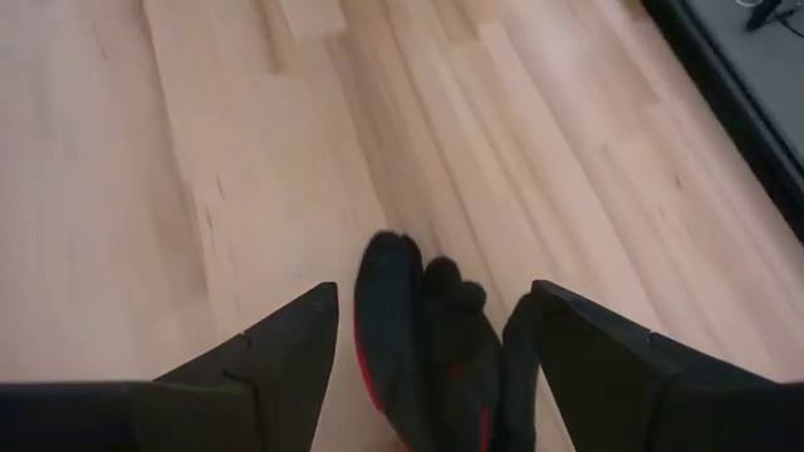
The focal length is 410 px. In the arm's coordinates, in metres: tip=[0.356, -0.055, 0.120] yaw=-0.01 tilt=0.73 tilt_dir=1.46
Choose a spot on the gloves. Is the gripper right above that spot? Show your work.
Gloves: at (421, 333)
Where the gripper would land: (404, 333)
Offset right in the picture ≈ 0.008 m
Offset up in the picture ≈ 0.001 m
Picture right, in the arm's axes = (cos(yaw), sin(yaw)) = (cos(-0.01), sin(-0.01)) = (1.000, -0.010)
Picture up, in the arm's axes = (-sin(yaw), cos(yaw)) = (0.010, 1.000)
Move = offset right × picture right + offset up × picture up = 0.008 × (1.000, -0.010) + 0.001 × (0.010, 1.000) = (0.008, 0.001) m
New position = tip + move = (0.356, -0.055) + (0.008, 0.001) = (0.364, -0.054) m
Length of the move = √(0.008² + 0.001²) = 0.008 m
Lined up (within 0.02 m)? 0.008 < 0.02, so yes
